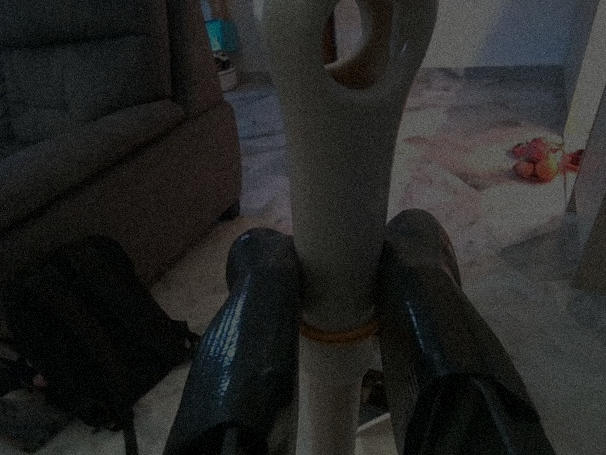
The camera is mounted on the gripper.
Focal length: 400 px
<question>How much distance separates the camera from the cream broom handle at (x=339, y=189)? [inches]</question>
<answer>2.9 in</answer>
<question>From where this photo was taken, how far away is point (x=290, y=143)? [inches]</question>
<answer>2.9 in</answer>
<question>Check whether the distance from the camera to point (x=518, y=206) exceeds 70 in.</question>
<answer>no</answer>
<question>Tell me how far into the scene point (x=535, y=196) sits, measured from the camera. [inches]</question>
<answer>54.8 in</answer>
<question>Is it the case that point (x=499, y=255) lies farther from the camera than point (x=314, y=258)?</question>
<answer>yes</answer>
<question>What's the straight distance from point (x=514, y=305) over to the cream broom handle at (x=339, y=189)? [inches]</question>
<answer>43.7 in</answer>
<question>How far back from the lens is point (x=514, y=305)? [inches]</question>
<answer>40.0 in</answer>
